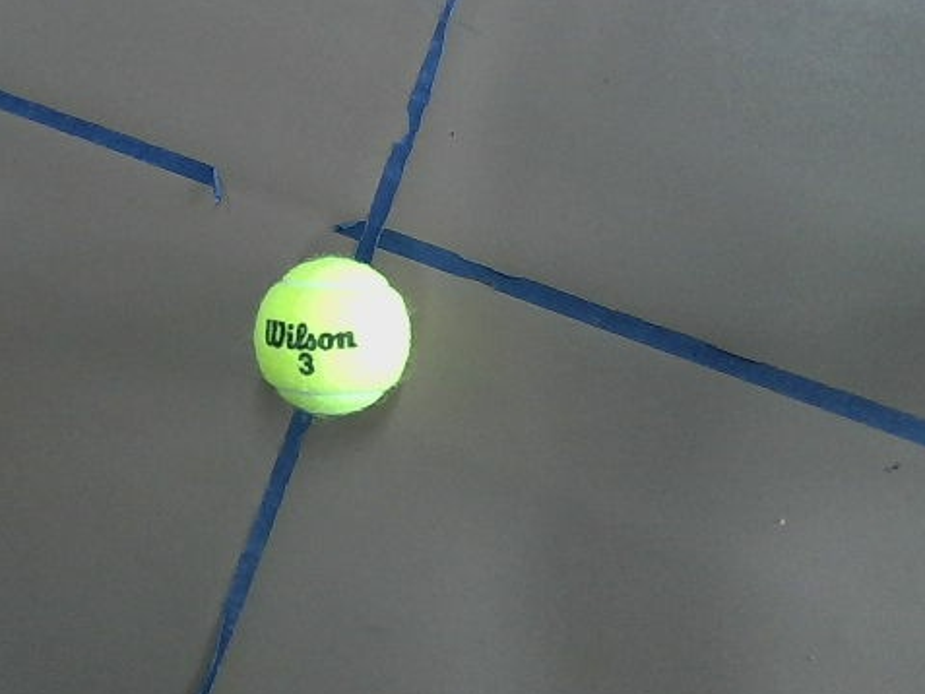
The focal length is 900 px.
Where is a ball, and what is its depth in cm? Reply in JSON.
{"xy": [330, 320], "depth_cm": 36.6}
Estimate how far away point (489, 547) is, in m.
0.404
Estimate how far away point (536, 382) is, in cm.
40.5
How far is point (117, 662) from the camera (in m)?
0.451
